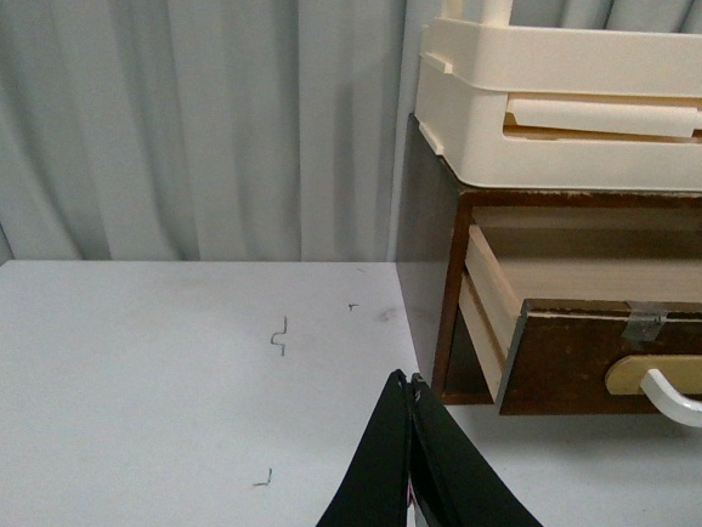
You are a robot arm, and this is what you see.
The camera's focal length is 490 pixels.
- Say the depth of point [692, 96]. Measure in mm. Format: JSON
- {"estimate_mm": 322}
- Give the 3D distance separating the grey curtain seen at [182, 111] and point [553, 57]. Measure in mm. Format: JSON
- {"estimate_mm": 419}
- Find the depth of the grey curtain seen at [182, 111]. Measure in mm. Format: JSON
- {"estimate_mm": 568}
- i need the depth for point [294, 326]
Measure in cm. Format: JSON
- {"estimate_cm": 56.9}
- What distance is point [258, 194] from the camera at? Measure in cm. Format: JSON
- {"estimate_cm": 63.2}
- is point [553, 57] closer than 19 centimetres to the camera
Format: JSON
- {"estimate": false}
